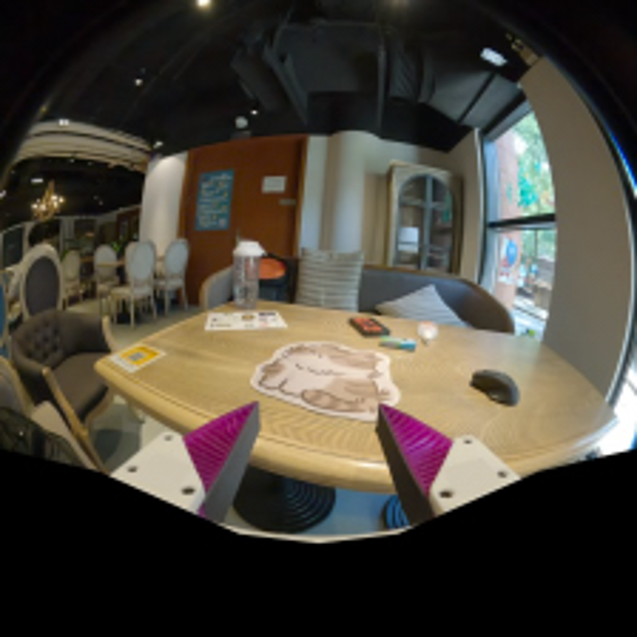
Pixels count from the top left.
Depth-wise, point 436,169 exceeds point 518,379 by 1.64 m.
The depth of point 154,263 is 2.60 m.
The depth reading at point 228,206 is 3.00 m.
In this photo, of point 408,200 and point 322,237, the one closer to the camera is point 408,200.
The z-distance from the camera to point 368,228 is 2.78 m.
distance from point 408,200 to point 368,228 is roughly 0.62 m
